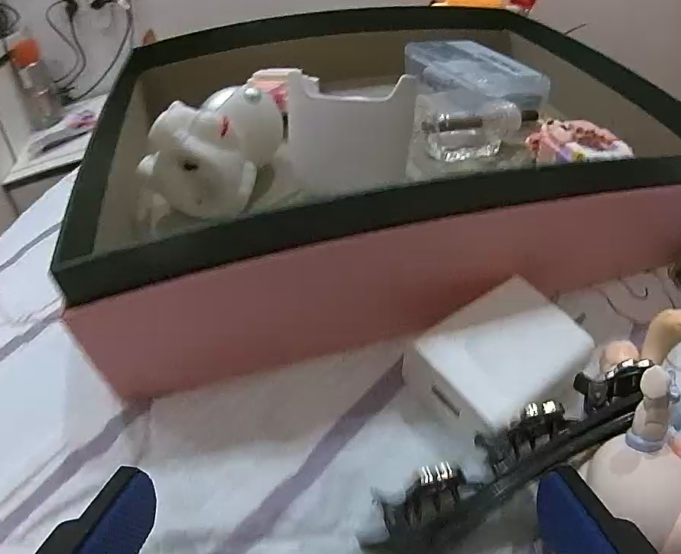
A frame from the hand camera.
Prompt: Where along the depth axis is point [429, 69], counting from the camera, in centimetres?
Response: 27.7 centimetres

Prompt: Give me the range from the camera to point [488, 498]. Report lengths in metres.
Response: 0.100 metres

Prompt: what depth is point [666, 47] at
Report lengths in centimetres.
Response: 123.9 centimetres

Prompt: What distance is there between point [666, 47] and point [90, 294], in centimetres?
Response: 186.8 centimetres

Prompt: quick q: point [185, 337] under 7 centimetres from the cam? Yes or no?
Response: No

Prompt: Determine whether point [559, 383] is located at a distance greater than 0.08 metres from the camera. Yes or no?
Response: Yes

